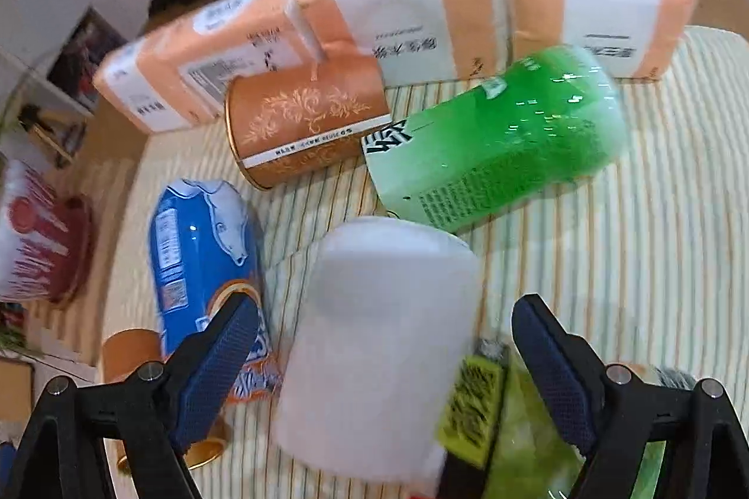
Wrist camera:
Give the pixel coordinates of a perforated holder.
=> I can't spot any perforated holder.
At which pixel can you see the white cup, and how far away, in centimetres?
=> x=382, y=343, 11.6 centimeters
What depth does the camera see the brown patterned cup at x=305, y=125 at?
=> 18.3 centimeters.
